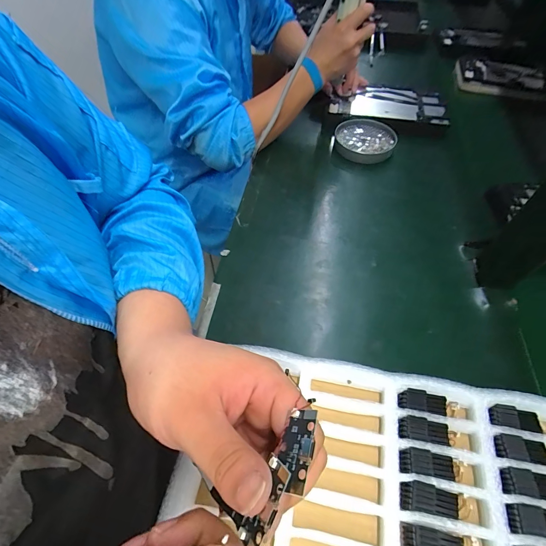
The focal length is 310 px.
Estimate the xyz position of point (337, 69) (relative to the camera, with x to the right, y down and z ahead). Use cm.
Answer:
(12.4, -38.8, 60.1)

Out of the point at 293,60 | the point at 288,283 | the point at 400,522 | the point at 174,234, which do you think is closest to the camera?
the point at 400,522

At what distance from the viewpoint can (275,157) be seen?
23.57 inches

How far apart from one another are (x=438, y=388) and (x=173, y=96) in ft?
1.835

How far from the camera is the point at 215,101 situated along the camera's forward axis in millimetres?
513

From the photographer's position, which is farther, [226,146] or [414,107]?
[414,107]

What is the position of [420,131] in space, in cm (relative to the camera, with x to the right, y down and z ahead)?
(30.6, -29.4, 65.3)

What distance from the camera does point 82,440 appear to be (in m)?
0.206

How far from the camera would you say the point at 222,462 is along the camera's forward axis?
5.62 inches

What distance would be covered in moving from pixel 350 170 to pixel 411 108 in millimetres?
246

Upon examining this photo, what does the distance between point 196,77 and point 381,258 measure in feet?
1.278

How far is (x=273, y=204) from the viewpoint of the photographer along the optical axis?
1.684 ft

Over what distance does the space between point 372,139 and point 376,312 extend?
0.390 metres

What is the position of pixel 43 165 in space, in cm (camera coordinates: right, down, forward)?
(-14.4, -6.7, 19.7)

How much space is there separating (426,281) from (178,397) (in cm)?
37.9

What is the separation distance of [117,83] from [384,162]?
0.534m

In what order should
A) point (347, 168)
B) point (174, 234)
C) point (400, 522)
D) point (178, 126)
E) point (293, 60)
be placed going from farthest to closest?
point (293, 60)
point (347, 168)
point (178, 126)
point (174, 234)
point (400, 522)

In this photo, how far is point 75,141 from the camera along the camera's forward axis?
0.757 feet

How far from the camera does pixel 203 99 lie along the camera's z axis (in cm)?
50.3

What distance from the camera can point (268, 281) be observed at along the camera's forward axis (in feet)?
1.398

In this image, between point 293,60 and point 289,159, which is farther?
point 293,60

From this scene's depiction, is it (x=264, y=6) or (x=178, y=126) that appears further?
(x=264, y=6)

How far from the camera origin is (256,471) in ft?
0.455
